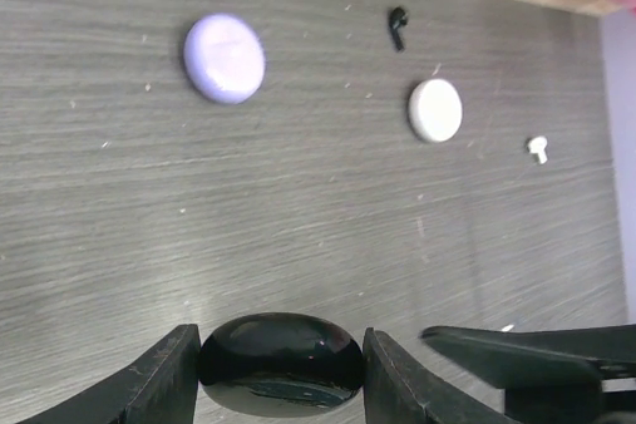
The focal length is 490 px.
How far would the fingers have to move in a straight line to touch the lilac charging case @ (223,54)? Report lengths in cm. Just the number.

19.5

